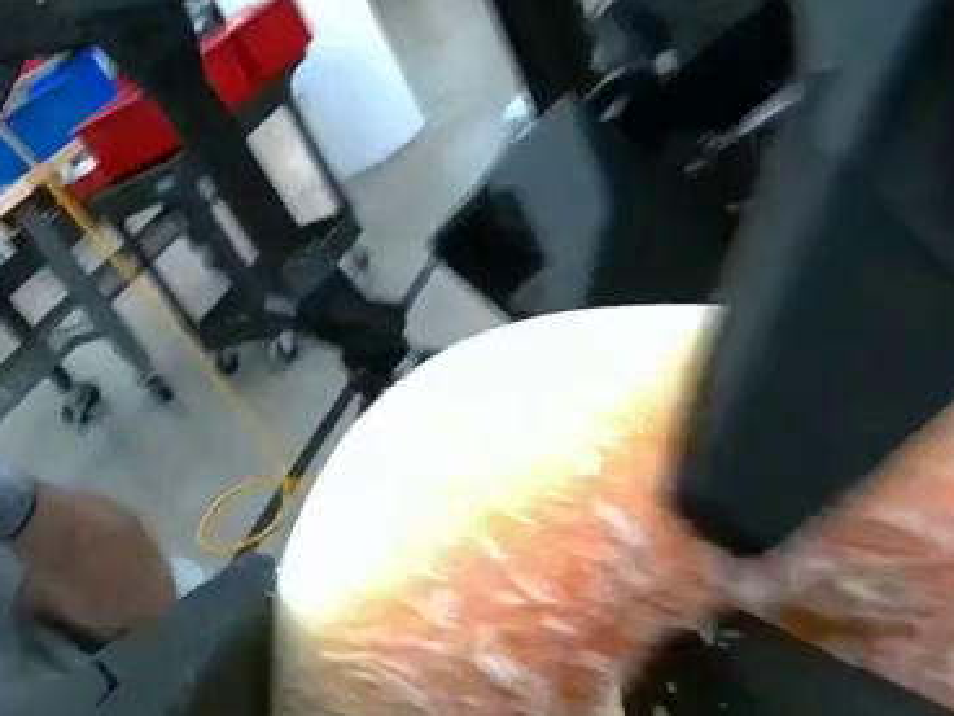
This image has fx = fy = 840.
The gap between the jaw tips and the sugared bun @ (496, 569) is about 0.027 metres.
